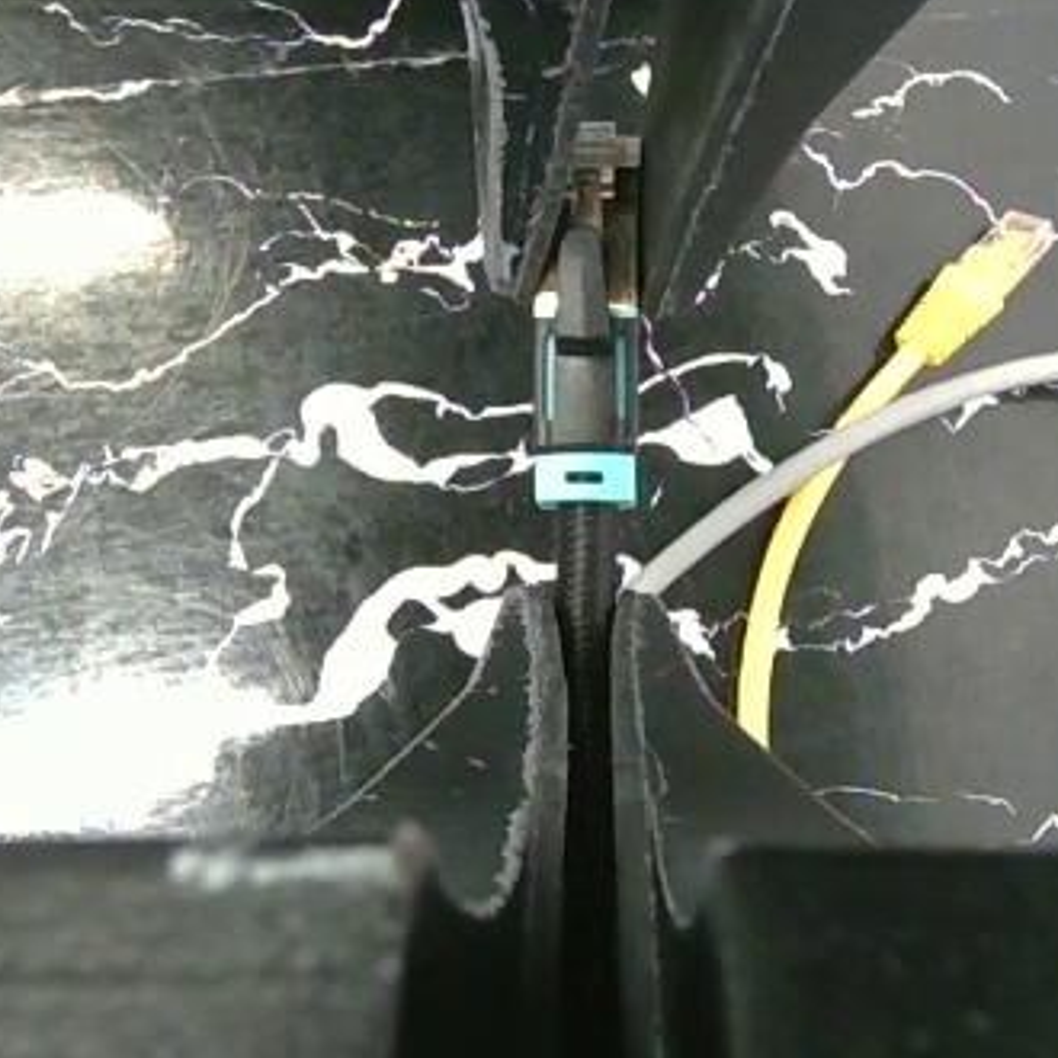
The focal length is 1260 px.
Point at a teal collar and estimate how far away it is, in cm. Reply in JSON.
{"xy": [585, 469], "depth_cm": 13.6}
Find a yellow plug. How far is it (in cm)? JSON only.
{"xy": [995, 267], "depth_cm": 27.7}
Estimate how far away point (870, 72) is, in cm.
29.0
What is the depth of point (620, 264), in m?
0.141
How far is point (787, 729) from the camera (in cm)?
26.2
